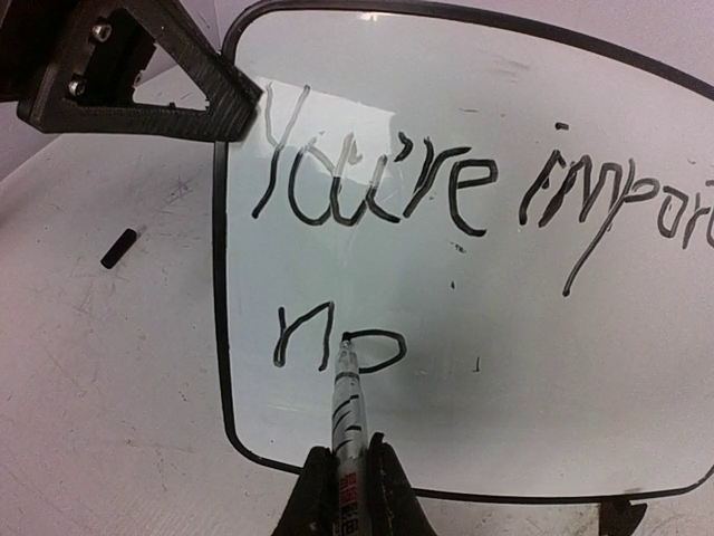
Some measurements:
1. In this picture, how far from the camera is the spot at pixel [333, 163]? Reply in plain English.
The spot at pixel [333, 163] sits about 12.8 centimeters away.
2. In this picture, how far from the camera is the marker at [348, 395]? Reply in plain English.
The marker at [348, 395] sits about 11.2 centimeters away.
3. In this picture, how far from the camera is the spot at pixel [56, 519]? Reply in plain English.
The spot at pixel [56, 519] sits about 15.9 centimeters away.
4. In this picture, how far from the camera is the spot at pixel [216, 85]? Reply in plain English.
The spot at pixel [216, 85] sits about 11.5 centimeters away.
5. In this picture, how far from the camera is the spot at pixel [634, 252]? Reply in plain English.
The spot at pixel [634, 252] sits about 11.7 centimeters away.
6. In this picture, how far from the camera is the spot at pixel [304, 207]? Reply in plain English.
The spot at pixel [304, 207] sits about 13.5 centimeters away.
7. Can you estimate how far the marker at [348, 395] is from the spot at pixel [304, 207]? Reply in plain English.
Estimated: 6.6 centimeters.
